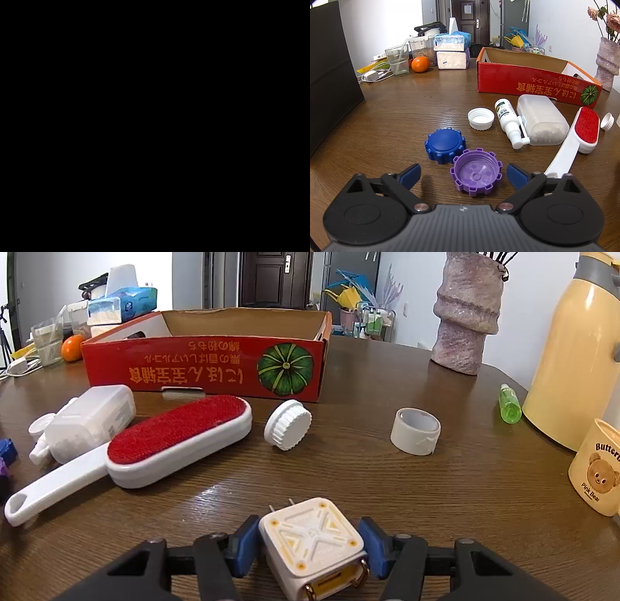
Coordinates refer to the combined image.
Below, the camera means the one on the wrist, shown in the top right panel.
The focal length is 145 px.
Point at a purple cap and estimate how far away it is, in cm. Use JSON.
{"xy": [476, 172], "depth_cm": 15.8}
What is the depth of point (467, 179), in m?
0.15
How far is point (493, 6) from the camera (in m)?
3.14
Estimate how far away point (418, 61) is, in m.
0.43
